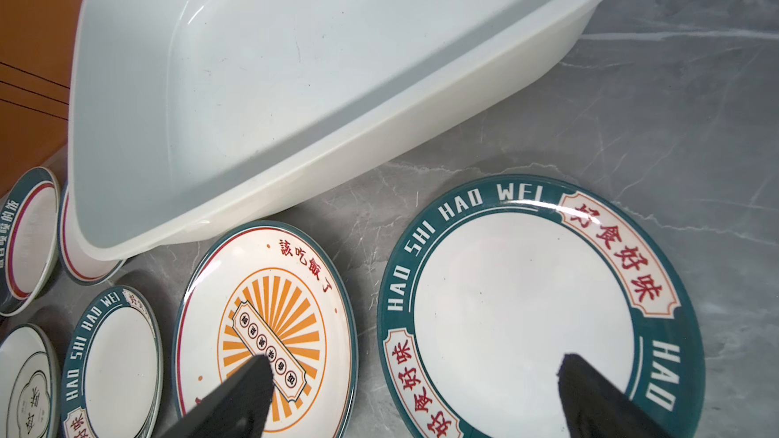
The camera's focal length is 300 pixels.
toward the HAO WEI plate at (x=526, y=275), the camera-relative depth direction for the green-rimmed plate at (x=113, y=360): closer
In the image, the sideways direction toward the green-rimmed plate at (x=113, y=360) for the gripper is left.
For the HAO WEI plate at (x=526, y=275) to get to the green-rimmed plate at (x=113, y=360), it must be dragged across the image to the left.
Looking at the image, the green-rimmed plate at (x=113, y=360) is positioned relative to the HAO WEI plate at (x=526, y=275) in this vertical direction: down.
